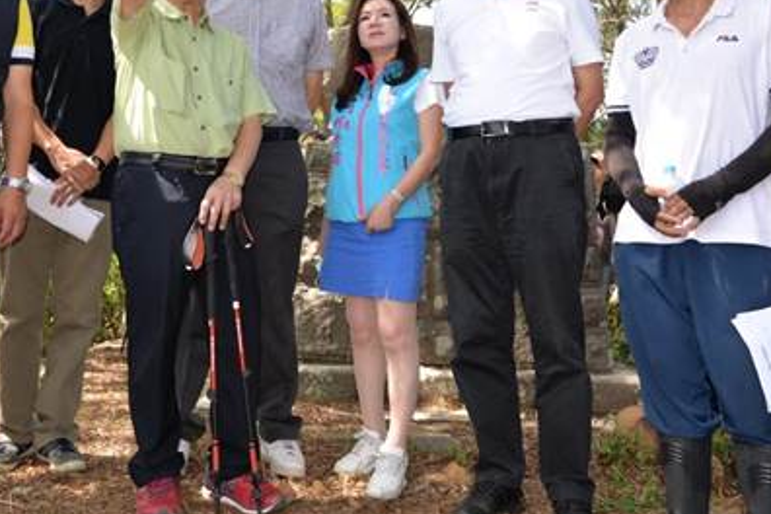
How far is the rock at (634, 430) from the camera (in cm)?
460.5
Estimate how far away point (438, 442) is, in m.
4.391
